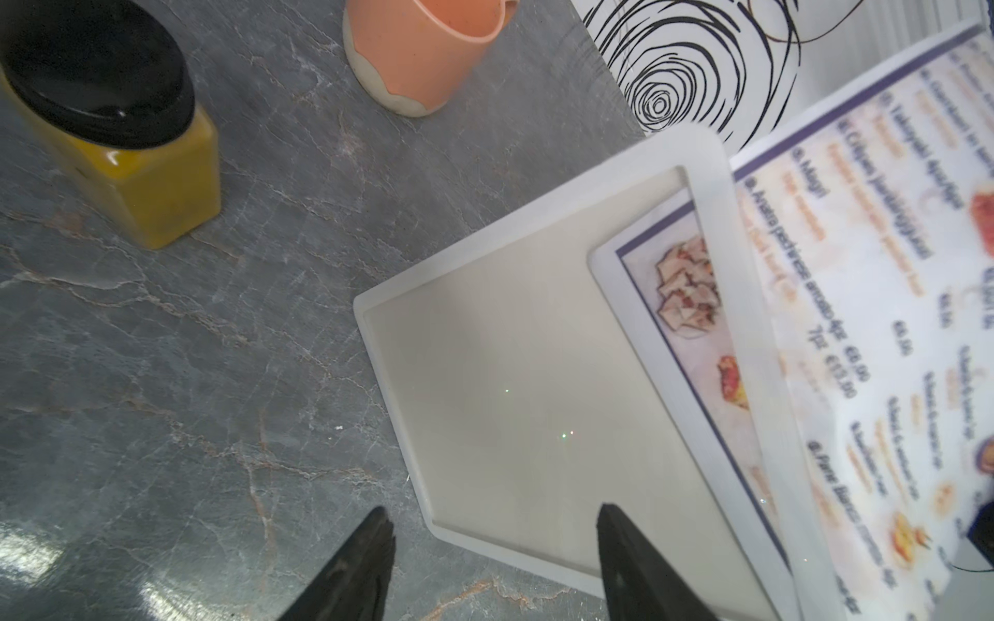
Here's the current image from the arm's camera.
the DIM SUM INN menu offset above or below gripper aim (wrist camera) - Up: 72 millimetres.
the orange mug lateral side vs the fingertips - Left.
the DIM SUM INN menu offset left or right of the jaws - Right: 114 millimetres.
the orange mug forward distance from tips along the approach axis - 197 millimetres.
